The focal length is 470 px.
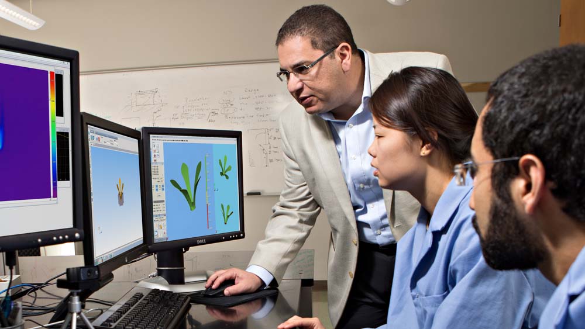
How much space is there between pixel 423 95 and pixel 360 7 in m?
2.90

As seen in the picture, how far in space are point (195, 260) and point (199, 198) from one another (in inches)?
16.0

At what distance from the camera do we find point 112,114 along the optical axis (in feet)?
13.5

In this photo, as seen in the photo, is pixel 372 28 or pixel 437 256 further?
pixel 372 28

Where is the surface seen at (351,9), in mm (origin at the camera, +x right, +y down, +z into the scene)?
(475, -1253, 3779)

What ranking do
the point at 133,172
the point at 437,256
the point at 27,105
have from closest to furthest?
the point at 27,105
the point at 437,256
the point at 133,172

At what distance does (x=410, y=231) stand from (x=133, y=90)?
3439 mm

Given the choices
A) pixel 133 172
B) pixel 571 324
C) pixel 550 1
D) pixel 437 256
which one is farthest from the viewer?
pixel 550 1

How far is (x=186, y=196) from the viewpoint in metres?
1.46

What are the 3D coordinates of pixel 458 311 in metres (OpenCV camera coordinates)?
(0.30, 0.27, 0.85)

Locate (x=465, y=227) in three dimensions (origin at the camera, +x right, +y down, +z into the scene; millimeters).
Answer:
(341, 124, 918)

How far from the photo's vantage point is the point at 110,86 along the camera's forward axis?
4105mm

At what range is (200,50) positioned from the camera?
3990 millimetres

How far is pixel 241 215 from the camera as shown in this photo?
162cm

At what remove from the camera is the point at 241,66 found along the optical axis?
12.9ft

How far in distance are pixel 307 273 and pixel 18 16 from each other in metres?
2.81

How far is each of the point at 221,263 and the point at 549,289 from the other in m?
1.12

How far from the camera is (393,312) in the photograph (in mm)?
1140

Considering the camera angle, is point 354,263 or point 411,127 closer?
point 411,127

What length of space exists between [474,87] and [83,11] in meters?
3.40

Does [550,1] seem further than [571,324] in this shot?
Yes

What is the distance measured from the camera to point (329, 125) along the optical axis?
5.20 ft

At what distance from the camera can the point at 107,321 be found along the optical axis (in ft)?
3.00
